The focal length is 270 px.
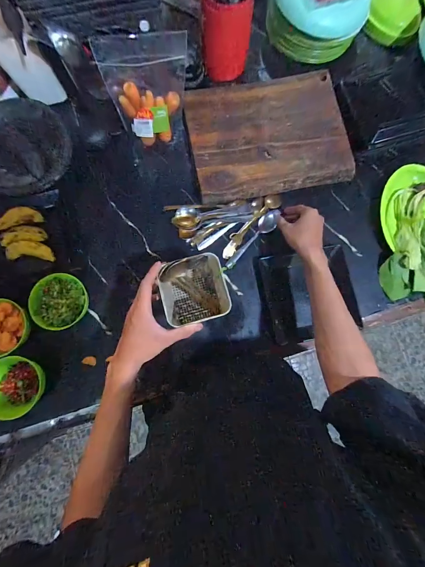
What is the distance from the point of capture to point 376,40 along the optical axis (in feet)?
2.402

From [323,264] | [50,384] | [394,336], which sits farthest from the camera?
[394,336]

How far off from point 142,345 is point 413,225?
666mm

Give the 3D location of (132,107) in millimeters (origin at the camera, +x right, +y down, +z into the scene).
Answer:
(-167, -368, 563)

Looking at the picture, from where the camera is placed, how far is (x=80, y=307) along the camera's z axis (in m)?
0.553

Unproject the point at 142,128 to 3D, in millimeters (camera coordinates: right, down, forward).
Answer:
(-155, -341, 595)

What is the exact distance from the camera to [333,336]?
1.456 ft

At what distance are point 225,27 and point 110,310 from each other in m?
0.678

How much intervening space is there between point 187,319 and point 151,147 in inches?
16.48

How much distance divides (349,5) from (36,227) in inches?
33.96

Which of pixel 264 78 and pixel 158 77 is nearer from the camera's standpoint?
pixel 158 77

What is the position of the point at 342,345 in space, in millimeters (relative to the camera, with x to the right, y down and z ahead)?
(209, 100, 433)

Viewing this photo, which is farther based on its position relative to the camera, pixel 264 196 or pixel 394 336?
pixel 394 336

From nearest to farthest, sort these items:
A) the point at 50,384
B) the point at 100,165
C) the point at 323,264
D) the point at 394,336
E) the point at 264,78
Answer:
the point at 323,264 → the point at 50,384 → the point at 100,165 → the point at 264,78 → the point at 394,336

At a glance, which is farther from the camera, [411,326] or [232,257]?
[411,326]

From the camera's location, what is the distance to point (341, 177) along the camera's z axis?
64.6 cm

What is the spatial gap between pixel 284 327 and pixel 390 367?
119.7 cm

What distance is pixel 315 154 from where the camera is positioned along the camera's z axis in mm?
631

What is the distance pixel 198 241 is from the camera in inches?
24.47

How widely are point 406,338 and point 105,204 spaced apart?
1.606 m

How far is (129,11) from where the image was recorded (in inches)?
21.43

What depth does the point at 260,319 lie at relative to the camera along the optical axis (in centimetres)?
60.5

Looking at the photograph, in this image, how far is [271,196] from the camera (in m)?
0.636
